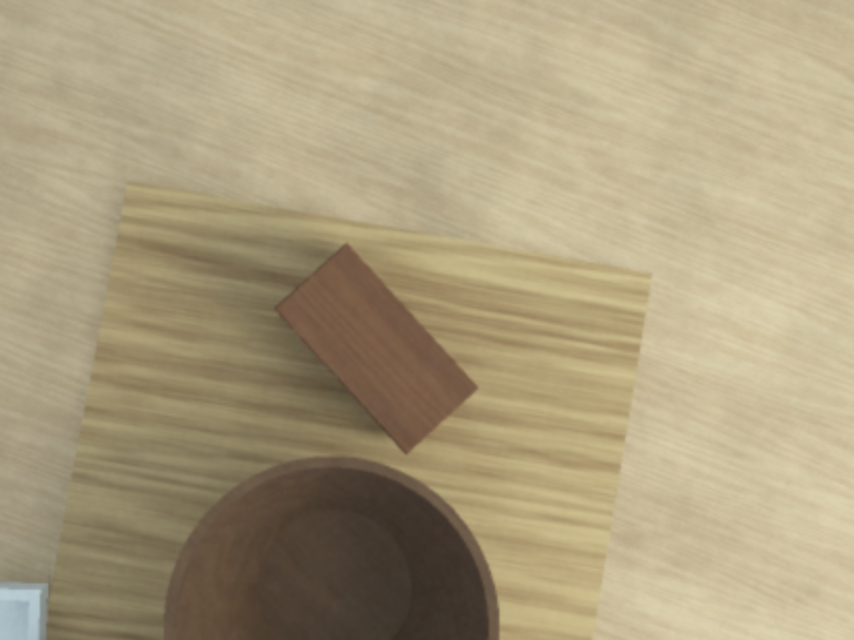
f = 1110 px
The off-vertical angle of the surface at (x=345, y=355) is 90°.
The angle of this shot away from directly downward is 4°.
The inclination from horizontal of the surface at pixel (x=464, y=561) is 71°.
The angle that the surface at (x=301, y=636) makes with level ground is 0°.
